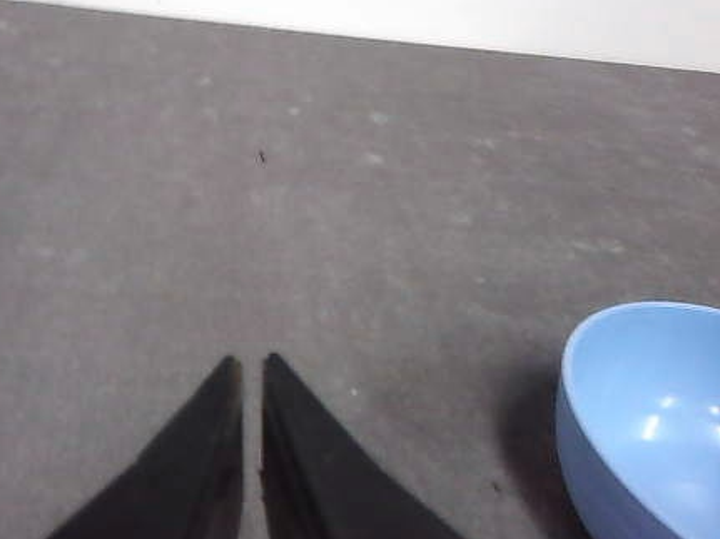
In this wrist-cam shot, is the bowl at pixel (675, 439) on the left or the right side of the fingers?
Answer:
Right, as far as I can tell.
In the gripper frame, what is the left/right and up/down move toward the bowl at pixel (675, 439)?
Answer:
Go 16.3 centimeters to the right and 12.1 centimeters down.
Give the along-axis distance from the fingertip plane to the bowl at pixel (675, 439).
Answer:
Still 13.9 centimeters.
